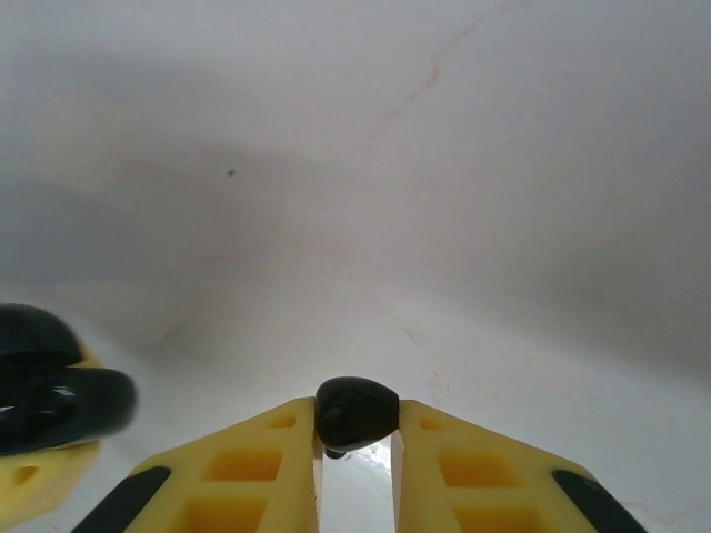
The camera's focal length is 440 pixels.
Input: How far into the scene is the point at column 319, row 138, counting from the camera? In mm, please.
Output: approximately 188 millimetres
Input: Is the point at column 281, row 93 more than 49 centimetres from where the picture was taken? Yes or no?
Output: no
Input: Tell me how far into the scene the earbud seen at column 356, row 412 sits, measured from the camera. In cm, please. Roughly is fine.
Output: approximately 8 centimetres
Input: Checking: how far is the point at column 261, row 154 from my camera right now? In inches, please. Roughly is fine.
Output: approximately 8 inches
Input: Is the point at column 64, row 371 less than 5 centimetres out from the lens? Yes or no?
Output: no
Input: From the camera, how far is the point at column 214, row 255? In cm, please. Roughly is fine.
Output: approximately 21 centimetres
